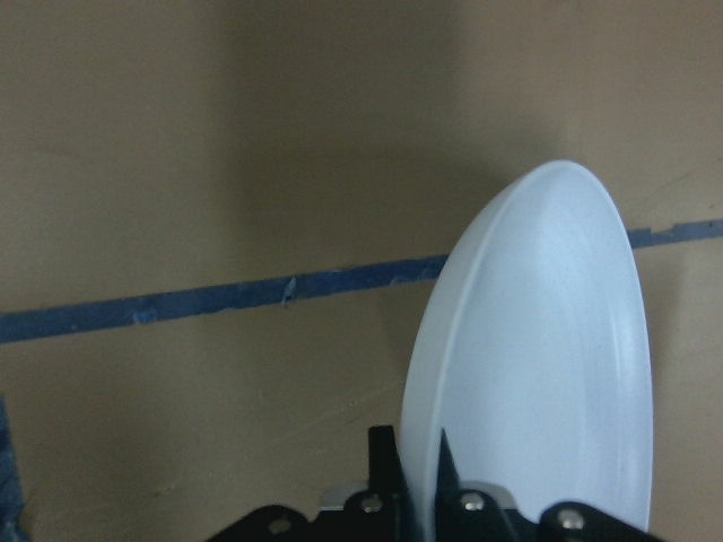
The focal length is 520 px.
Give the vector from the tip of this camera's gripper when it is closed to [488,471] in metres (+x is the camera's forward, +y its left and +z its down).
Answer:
(0.030, -0.033, 0.015)

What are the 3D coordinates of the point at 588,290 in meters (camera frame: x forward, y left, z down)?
(0.225, -0.096, 0.008)

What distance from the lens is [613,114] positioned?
9.66 inches

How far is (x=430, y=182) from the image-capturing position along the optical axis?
0.218 meters

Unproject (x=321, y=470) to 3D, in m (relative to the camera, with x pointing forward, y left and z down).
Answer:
(0.228, 0.019, 0.086)

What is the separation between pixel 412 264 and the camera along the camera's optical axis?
8.73 inches

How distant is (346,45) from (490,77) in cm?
6.4

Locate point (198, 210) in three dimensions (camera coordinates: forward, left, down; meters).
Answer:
(0.187, 0.059, -0.022)

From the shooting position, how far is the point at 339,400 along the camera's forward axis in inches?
8.80

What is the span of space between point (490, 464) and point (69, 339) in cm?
15.5

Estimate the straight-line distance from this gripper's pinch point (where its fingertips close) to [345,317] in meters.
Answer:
0.071

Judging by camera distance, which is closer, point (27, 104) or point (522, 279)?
point (27, 104)

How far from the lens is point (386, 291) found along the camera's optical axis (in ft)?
0.724

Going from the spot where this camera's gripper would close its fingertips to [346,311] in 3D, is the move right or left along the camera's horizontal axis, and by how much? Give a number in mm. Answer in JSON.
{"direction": "left", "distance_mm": 20}

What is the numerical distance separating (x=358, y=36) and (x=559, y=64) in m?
0.094

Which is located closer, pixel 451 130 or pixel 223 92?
pixel 223 92

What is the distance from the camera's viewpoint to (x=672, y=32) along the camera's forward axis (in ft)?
0.815

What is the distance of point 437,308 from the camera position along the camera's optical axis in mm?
146

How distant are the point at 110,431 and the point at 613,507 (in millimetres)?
215

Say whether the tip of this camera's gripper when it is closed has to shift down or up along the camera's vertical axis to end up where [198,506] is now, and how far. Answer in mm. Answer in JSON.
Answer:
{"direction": "down", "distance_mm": 37}

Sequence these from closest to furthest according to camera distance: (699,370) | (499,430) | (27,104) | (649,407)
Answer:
(27,104)
(499,430)
(649,407)
(699,370)

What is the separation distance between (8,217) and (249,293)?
8.1cm

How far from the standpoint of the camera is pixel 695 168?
0.891ft

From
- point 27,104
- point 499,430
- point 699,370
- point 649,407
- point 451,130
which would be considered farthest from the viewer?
point 699,370

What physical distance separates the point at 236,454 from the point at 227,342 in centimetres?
4.8

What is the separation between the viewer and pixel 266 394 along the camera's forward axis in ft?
0.693

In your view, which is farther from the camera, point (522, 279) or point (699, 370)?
point (699, 370)
